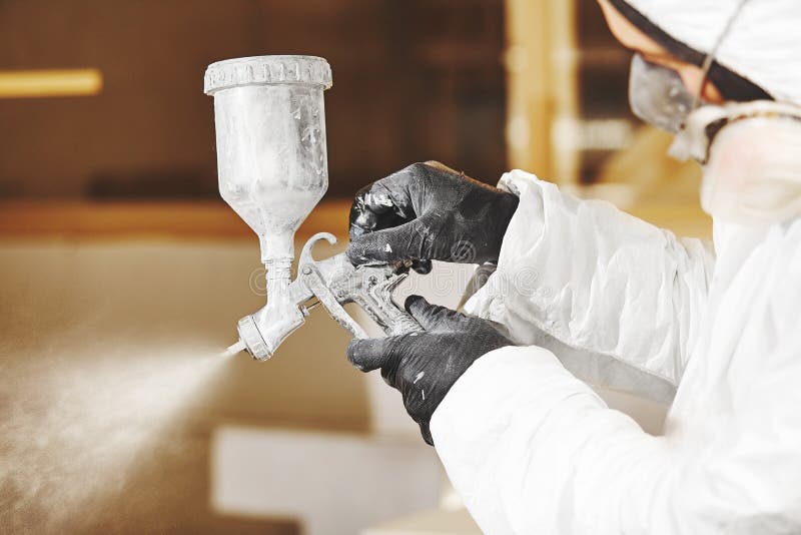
1. Let me know the depth of the spray gun @ (288, 194). Report lengths in cm.
100.8 cm.
2. Let me know the depth of the protective suit sleeve @ (597, 289). Report lengths in cm.
109.1 cm.
3. The surface at (752, 5) is it farther from camera than the surface at (417, 376)? Return a boolean.
False
4. What's the z-distance of the surface at (656, 452) from the camera? Report lengths in cm.
84.6 cm.
5. Tell me the distance between the camera and the black glove @ (430, 218). Report lengths in cm.
105.1 cm.
6. Report the depth value at the ribbed cup lid @ (266, 72). Report lengths in cm.
98.5 cm.
7. What is the depth value of the surface at (263, 197)? Report lengths in cm.
100.6 cm.
